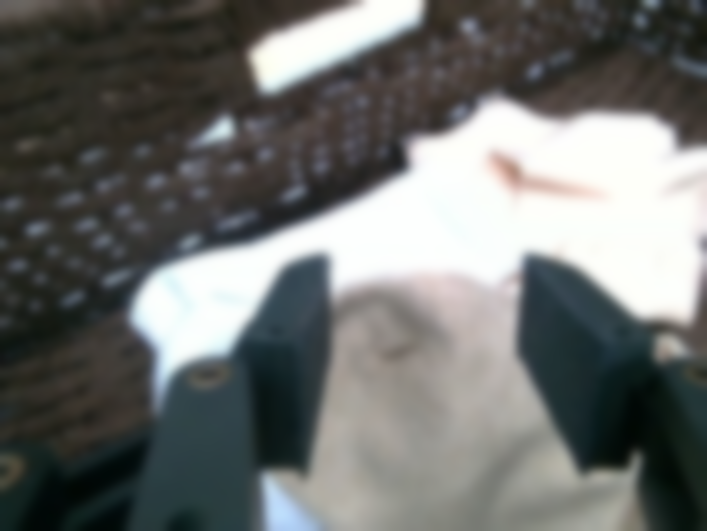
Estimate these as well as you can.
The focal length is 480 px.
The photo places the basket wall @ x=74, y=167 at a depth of 16.1 centimetres.
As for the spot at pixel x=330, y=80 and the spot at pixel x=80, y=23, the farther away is the spot at pixel x=330, y=80.
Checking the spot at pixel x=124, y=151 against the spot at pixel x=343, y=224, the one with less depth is the spot at pixel x=124, y=151.
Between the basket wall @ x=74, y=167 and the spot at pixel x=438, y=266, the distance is 13.4 centimetres.
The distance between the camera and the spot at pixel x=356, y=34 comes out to 18.3 centimetres.
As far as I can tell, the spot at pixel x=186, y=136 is 17.4 centimetres from the camera.
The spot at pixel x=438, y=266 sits 19.3 centimetres from the camera.
